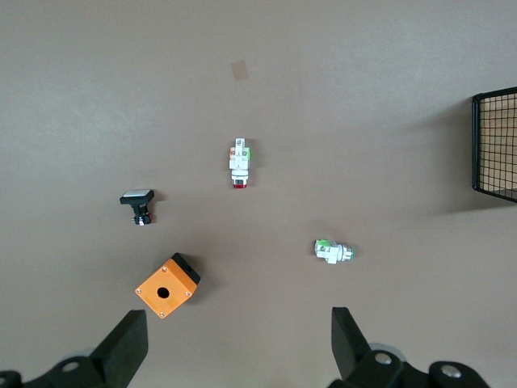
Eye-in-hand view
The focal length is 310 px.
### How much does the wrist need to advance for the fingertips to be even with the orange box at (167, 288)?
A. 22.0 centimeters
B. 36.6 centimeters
B

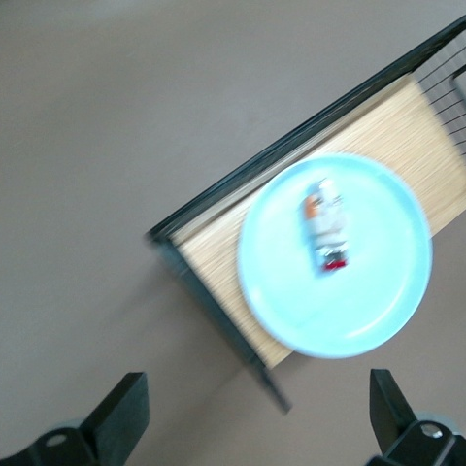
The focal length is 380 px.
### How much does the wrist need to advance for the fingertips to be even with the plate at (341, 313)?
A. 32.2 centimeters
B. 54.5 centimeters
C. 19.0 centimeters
C

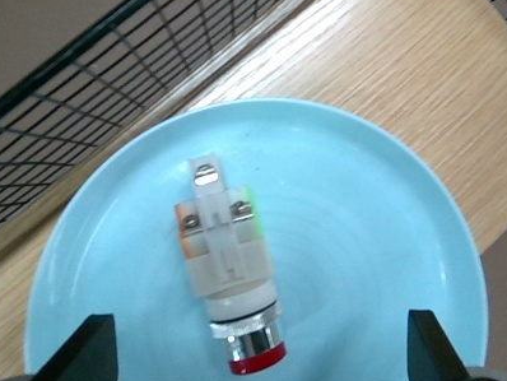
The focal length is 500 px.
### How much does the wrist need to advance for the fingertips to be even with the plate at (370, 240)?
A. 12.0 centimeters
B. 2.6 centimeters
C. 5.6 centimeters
C

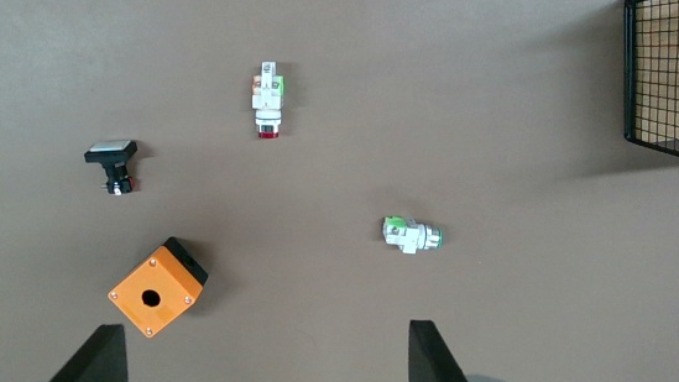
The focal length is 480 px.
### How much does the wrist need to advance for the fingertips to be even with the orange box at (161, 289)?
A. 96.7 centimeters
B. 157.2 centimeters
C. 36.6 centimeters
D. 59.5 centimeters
C

